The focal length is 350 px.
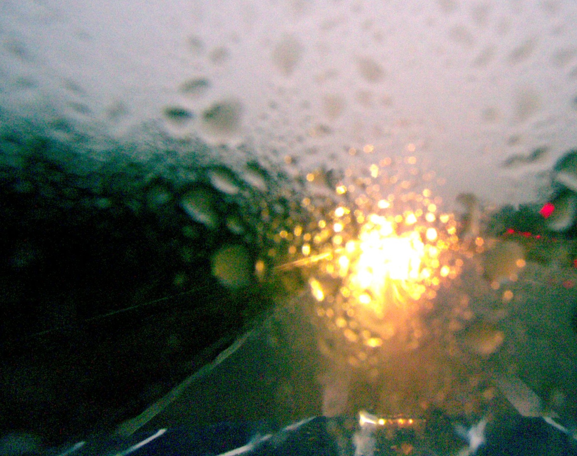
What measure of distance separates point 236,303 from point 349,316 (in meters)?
3.25

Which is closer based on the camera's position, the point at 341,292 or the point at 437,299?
the point at 437,299

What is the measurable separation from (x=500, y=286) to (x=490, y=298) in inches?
85.1

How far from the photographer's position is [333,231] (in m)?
56.7

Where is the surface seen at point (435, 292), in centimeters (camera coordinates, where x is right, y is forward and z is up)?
(427, 940, -190)

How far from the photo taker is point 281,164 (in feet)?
183

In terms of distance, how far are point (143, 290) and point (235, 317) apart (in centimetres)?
920

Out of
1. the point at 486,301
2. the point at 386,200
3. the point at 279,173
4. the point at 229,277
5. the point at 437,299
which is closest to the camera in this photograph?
the point at 386,200

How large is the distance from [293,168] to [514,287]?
48182mm

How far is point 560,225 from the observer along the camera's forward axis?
56939 mm

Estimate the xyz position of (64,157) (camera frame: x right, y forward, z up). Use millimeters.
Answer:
(-9677, 18638, 3096)

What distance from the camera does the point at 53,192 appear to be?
15.1m

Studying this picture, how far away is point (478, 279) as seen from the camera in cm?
1151

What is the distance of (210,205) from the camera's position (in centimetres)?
2178

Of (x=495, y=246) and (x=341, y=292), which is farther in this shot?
(x=495, y=246)

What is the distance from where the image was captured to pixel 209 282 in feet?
67.6

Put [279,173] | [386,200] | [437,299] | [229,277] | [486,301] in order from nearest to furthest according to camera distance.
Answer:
[386,200] < [486,301] < [437,299] < [229,277] < [279,173]

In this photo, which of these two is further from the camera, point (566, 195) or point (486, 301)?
point (566, 195)

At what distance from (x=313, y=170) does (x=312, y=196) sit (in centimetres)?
551

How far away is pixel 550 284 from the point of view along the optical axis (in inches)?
373

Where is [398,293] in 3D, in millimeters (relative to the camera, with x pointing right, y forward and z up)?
(3299, 9918, -1973)

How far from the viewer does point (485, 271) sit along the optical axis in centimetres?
1427

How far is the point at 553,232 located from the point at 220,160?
69.6 metres
